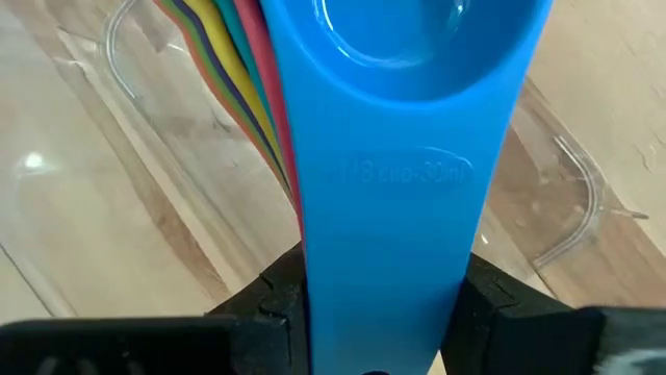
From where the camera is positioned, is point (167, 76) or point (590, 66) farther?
point (167, 76)

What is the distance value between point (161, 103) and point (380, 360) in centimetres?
16.3

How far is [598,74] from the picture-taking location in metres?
0.132

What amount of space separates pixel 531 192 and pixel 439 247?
0.309 feet

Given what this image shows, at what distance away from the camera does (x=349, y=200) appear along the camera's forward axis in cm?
6.4

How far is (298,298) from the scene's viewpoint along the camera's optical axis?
0.214ft

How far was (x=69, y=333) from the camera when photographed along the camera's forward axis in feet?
0.110

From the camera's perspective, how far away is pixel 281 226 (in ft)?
0.551

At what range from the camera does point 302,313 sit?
0.069 metres

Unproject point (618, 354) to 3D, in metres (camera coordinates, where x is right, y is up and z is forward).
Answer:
(0.031, -0.019, 0.037)

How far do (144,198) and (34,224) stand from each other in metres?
0.083

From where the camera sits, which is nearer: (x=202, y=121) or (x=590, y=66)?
(x=590, y=66)

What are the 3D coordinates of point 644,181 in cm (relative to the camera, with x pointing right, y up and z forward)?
(12.1, 0.3, 13.2)

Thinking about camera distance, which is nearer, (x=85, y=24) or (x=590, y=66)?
(x=590, y=66)

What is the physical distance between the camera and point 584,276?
140mm

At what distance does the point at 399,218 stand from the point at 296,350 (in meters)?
0.033

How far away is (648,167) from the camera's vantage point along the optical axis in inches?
5.16

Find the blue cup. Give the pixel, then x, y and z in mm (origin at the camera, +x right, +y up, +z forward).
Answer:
[401,155], at (11, 6, 61)
